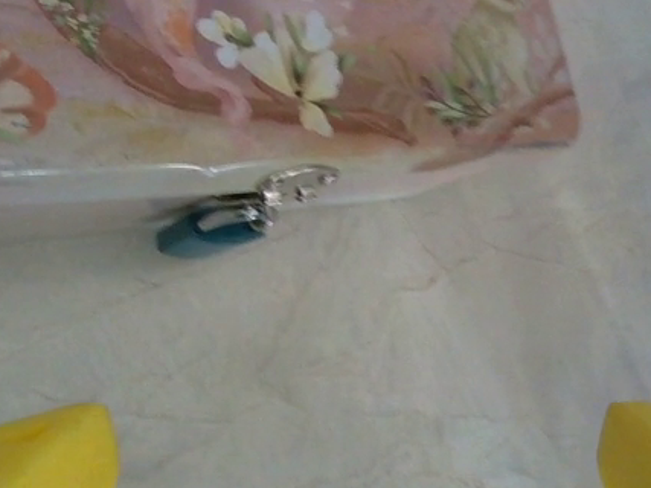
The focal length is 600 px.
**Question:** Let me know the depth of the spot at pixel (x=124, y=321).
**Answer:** 191 mm.

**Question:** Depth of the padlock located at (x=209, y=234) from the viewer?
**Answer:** 167 mm.

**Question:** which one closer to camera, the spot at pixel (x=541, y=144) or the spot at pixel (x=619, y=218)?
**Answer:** The spot at pixel (x=541, y=144).

